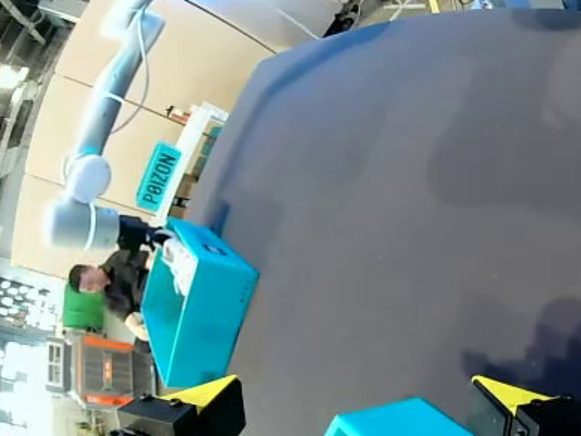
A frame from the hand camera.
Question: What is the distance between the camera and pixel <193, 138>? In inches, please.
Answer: The depth of pixel <193, 138> is 73.5 inches.

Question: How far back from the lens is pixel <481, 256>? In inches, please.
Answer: The camera's distance to pixel <481, 256> comes out to 12.2 inches.

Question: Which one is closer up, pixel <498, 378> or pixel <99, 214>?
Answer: Of pixel <498, 378> and pixel <99, 214>, the lower depth value goes to pixel <498, 378>.

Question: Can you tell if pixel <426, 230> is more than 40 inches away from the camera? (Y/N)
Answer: N

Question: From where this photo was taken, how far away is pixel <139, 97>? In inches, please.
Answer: The estimated depth of pixel <139, 97> from the camera is 79.9 inches.

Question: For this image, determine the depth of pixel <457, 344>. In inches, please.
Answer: The camera sees pixel <457, 344> at a depth of 11.6 inches.

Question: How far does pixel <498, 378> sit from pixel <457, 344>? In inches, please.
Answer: distance from pixel <457, 344> to pixel <498, 378> is roughly 2.5 inches

